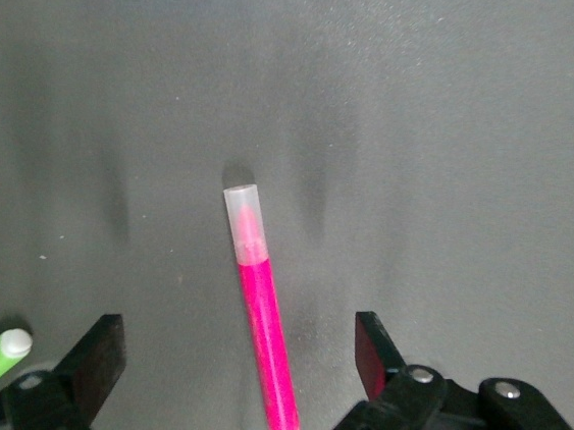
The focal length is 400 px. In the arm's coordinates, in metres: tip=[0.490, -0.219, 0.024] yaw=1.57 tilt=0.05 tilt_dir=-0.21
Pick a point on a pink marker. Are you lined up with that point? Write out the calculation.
Pink marker: at (263, 319)
Spot straight below the gripper: (245, 311)
Offset right in the image ≈ 0.008 m
Offset up in the image ≈ -0.003 m
Image right, in the arm's axes = (cos(yaw), sin(yaw)) = (cos(1.57), sin(1.57)) = (0.001, 1.000)
Image up, in the arm's axes = (-sin(yaw), cos(yaw)) = (-1.000, 0.001)
Move = offset right × image right + offset up × image up = 0.008 × (0.001, 1.000) + (-0.003) × (-1.000, 0.001) = (0.003, 0.008) m
Target = tip + move = (0.490, -0.219) + (0.003, 0.008) = (0.493, -0.211) m
Distance to move = √(0.003² + 0.008²) = 0.009 m
Lined up (within 0.02 m)? 0.009 < 0.02, so yes
